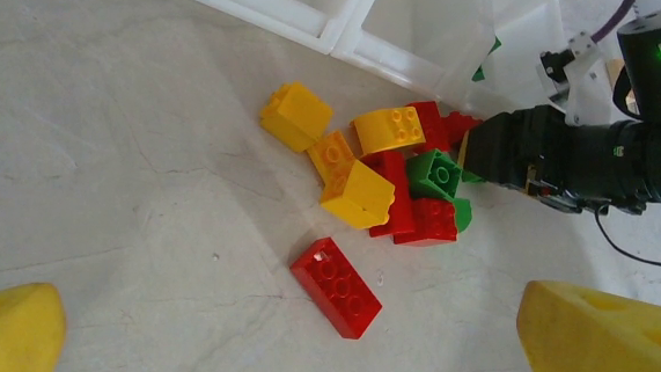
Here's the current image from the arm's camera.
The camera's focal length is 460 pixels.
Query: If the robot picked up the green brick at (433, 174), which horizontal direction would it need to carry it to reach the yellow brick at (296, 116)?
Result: left
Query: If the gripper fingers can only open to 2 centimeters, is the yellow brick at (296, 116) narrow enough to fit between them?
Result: no
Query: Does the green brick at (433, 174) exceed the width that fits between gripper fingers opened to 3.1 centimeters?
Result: yes
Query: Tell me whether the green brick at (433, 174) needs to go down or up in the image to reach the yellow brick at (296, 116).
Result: up
